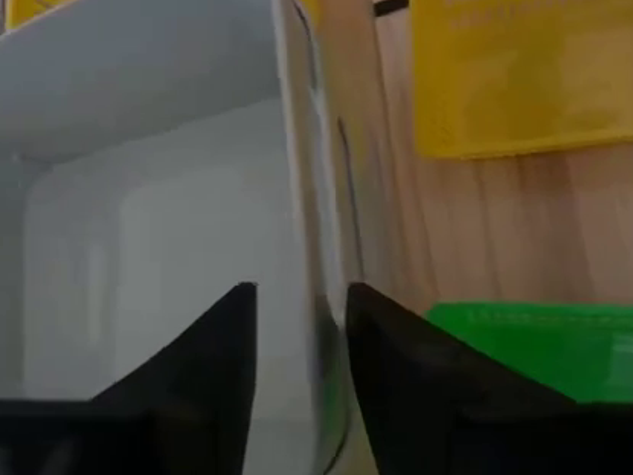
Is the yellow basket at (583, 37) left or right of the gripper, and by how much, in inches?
right: 7 in

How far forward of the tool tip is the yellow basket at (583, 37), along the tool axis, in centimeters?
around 22 cm

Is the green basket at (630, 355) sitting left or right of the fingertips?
right

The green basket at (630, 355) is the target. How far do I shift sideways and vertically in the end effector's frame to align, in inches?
right: 7 in, down: 4 in

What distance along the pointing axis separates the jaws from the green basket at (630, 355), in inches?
around 5 in

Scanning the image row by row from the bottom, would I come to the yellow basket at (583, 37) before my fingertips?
no

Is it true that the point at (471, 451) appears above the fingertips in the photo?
no

